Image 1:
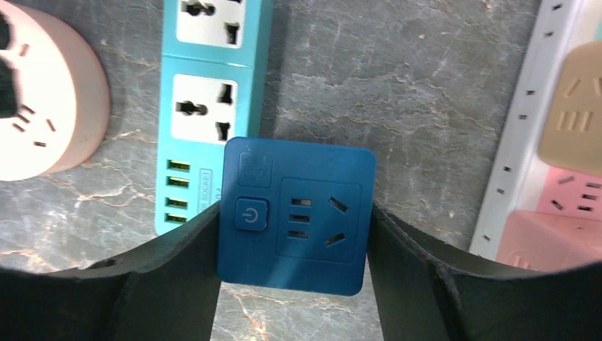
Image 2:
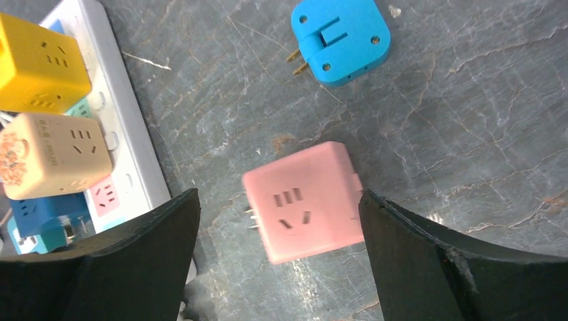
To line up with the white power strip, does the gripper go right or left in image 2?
left
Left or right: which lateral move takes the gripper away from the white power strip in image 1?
left
